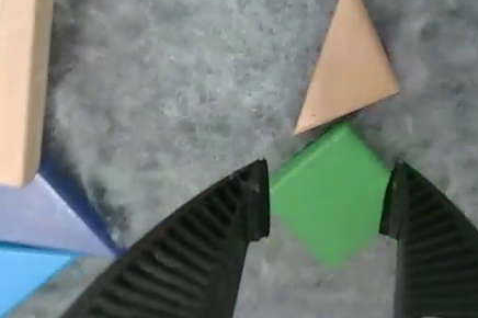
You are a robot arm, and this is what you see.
<question>will need to grip the green wooden square at 328,192, how wide is it
[A] 35 mm
[B] 51 mm
[C] 16 mm
[D] 24 mm</question>
<answer>A</answer>
